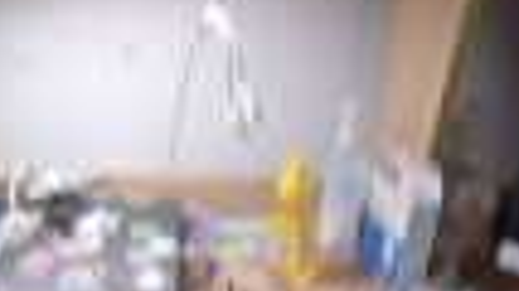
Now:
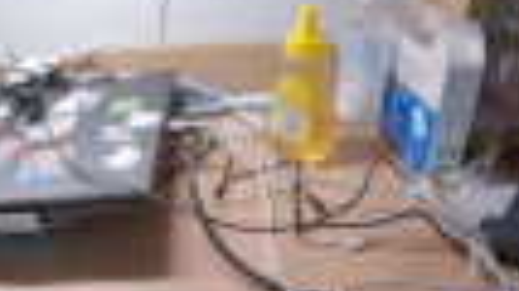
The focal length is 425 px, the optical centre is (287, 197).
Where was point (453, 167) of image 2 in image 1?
[417, 284]
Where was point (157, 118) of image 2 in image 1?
[173, 247]
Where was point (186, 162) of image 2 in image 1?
[198, 285]
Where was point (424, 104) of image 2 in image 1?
[392, 234]
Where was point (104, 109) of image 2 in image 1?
[125, 232]
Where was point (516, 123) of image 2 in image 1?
[471, 243]
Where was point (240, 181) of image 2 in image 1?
out of view
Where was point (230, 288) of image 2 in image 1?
out of view
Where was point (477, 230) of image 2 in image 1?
out of view
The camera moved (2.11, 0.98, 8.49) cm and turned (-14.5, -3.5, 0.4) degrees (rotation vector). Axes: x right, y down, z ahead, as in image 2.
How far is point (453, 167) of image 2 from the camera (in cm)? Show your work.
Match in image 1: (417, 284)
Lens distortion: too large to triangulate
Estimated depth: about 39.6 cm
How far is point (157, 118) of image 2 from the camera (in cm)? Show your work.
Match in image 1: (173, 247)
Lens distortion: too large to triangulate
Estimated depth: about 35.9 cm
